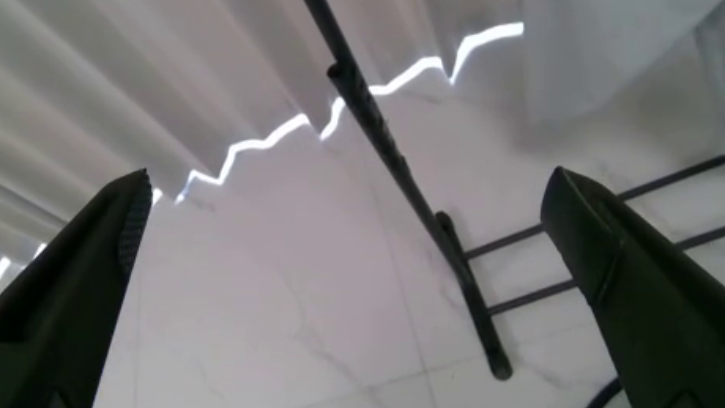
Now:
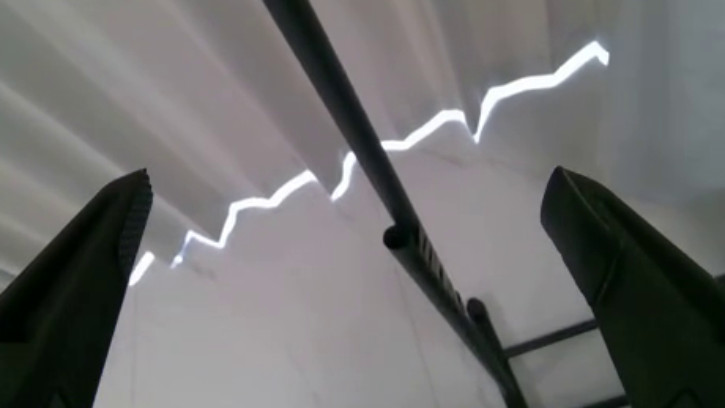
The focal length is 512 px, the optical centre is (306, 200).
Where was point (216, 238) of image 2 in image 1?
[216, 175]
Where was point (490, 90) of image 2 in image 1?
[466, 38]
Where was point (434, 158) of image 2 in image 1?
[413, 98]
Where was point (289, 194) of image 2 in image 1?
[283, 136]
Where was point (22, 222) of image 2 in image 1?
[48, 155]
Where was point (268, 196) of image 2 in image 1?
[264, 137]
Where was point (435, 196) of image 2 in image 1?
[413, 131]
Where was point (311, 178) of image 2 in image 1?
[303, 121]
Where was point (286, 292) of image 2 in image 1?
[278, 218]
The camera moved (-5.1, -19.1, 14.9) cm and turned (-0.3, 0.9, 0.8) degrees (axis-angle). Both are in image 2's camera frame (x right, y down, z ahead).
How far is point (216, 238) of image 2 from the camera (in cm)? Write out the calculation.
Match in image 1: (216, 175)
Lens distortion: small
Without the rotation = (216, 175) rotated by (0.3, -0.9, -0.8) degrees = (207, 174)
Parallax in y = 174 − 238 = -64 px
Pixels from centre = 174 − 200 = -26 px
Depth = (focal length × move down − pixels from centre × move ahead) ÷ parallax = (512 × (-19.1) − (-26) × 14.9) ÷ (-64) = (-9779.2 − (-387.4)) ÷ (-64) = -9391.8 ÷ (-64) = 146.7 cm
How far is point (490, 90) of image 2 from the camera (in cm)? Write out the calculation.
Match in image 1: (466, 38)
Lens distortion: small
Without the rotation = (466, 38) rotated by (0.3, -0.9, -0.8) degrees = (455, 34)
Parallax in y = 34 − 90 = -56 px
Pixels from centre = 34 − 200 = -166 px
Depth = (focal length × move down − pixels from centre × move ahead) ÷ parallax = (512 × (-19.1) − (-166) × 14.9) ÷ (-56) = (-9779.2 − (-2473.4)) ÷ (-56) = -7305.8 ÷ (-56) = 130.5 cm
